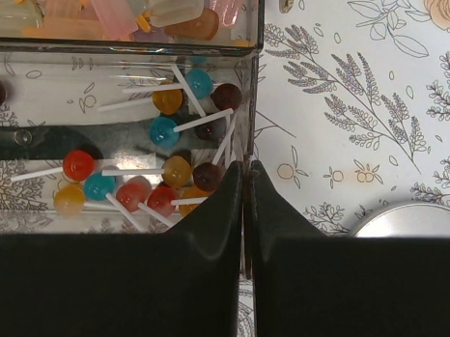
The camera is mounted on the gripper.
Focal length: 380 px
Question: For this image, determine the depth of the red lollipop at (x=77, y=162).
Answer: 183 millimeters

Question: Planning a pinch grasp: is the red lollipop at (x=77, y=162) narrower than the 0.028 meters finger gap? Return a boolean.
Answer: true

